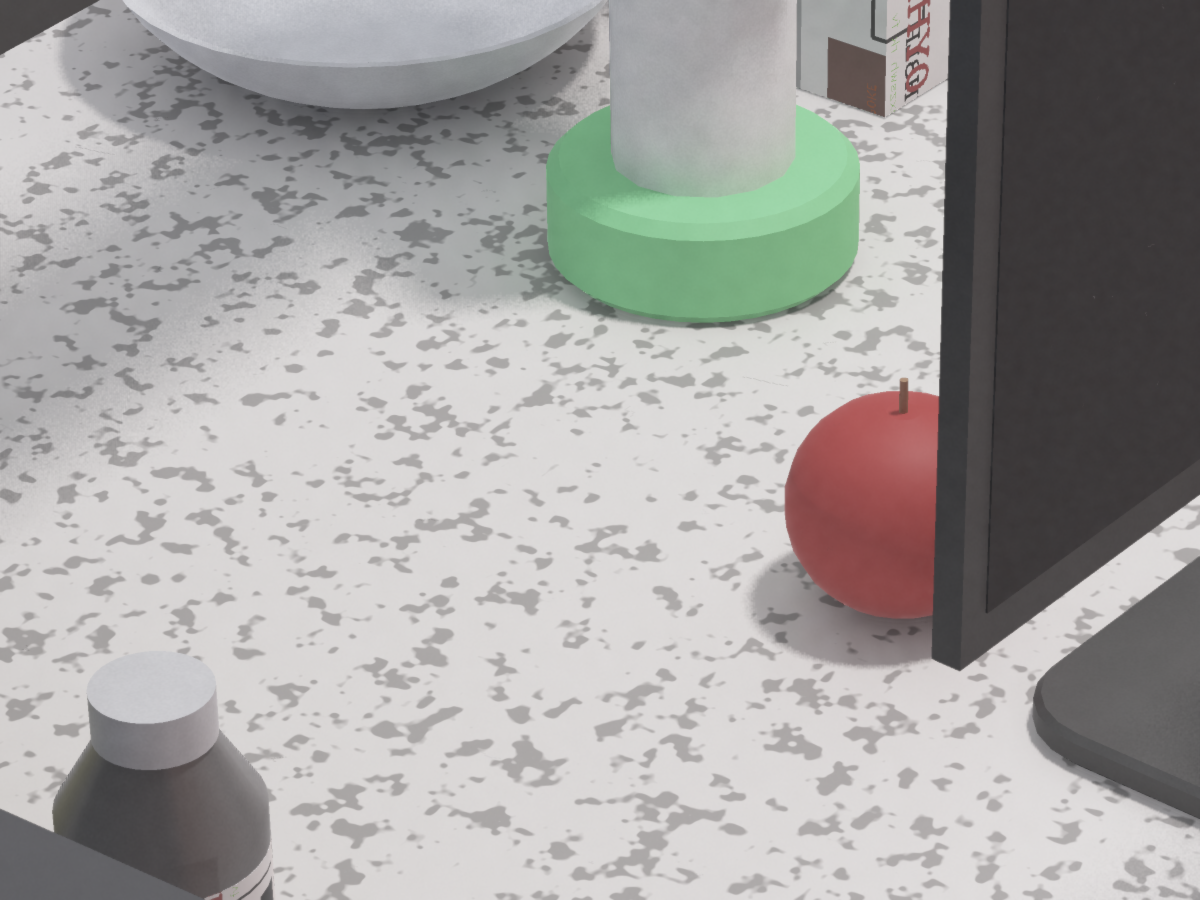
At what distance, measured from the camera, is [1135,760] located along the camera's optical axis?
3.972 feet

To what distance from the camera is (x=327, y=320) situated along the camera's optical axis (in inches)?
56.51

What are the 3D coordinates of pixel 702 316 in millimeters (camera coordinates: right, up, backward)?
(32, 41, -1425)

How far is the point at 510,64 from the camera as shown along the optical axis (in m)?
1.525

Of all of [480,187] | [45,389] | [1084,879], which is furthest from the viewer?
[480,187]

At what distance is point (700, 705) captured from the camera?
49.30 inches

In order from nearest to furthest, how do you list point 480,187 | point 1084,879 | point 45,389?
point 1084,879 < point 45,389 < point 480,187

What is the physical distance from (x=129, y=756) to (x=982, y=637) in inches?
7.83

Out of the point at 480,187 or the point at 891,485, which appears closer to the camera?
the point at 891,485

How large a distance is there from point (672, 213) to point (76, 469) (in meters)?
0.202

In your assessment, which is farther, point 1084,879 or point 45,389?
point 45,389

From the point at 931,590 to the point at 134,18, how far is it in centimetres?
47.9

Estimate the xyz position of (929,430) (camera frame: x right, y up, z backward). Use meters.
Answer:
(0.090, 0.005, -1.260)

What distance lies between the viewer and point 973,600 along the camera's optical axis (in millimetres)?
1022

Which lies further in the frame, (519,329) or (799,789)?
(519,329)

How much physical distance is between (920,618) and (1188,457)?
0.721 ft

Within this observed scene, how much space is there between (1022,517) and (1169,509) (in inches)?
2.65

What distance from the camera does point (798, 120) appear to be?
57.89 inches

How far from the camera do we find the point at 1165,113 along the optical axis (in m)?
1.015

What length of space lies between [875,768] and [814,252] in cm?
25.0

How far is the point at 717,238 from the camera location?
141.2cm

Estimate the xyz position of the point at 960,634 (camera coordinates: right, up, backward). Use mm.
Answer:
(80, -41, -1023)

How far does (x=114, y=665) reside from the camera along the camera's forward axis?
3.538 ft
